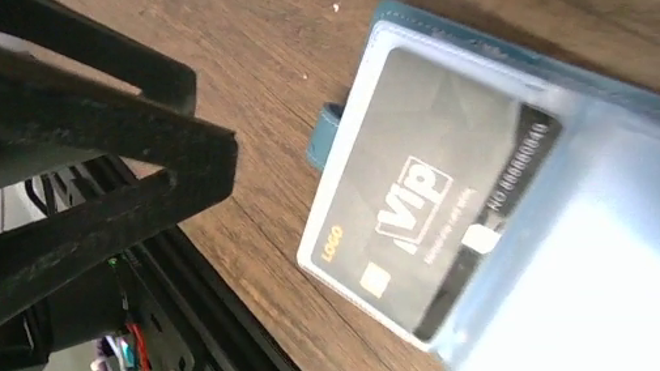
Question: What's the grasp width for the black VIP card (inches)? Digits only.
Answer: 2.0

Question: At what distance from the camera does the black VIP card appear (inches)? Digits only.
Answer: 6.1

